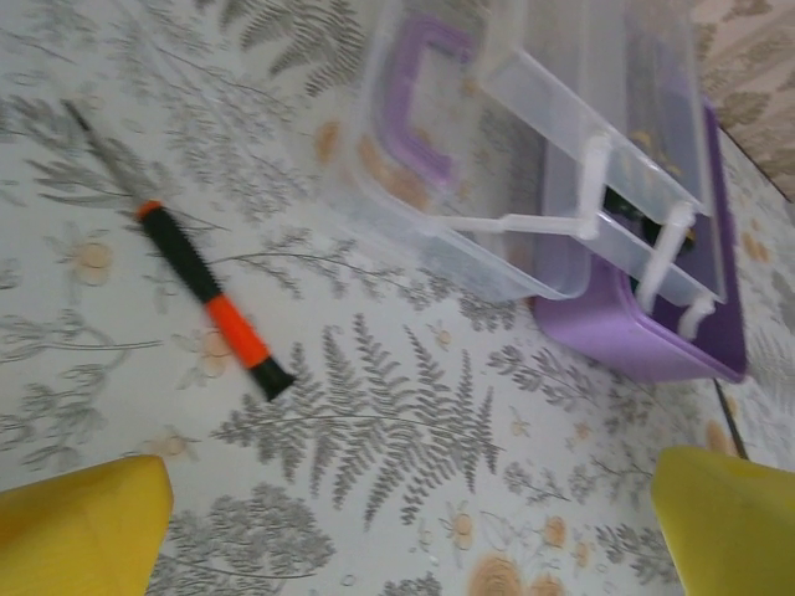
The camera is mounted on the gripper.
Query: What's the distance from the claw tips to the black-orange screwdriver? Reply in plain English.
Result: About 6.1 inches.
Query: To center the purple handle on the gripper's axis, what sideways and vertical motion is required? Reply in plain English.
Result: Shift 0.5 inches right and 3.7 inches up.
